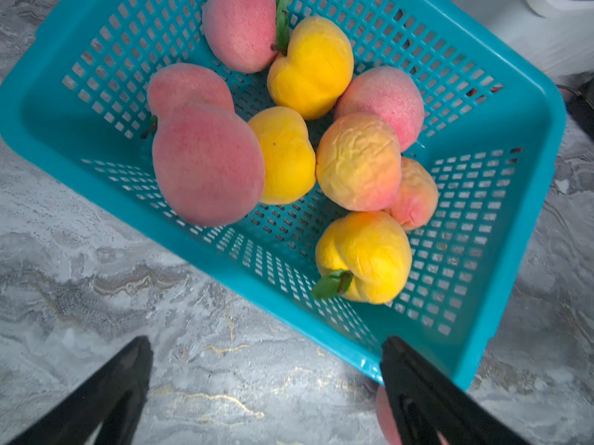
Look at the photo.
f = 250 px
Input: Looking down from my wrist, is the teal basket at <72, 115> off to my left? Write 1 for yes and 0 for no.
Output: 1
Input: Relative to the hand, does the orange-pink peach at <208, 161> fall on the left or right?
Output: left
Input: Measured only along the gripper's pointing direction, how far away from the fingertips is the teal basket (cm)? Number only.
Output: 13.0
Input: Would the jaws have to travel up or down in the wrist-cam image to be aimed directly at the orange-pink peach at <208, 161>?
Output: up
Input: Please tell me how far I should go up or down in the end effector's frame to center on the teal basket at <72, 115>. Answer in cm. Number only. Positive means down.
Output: -6.4
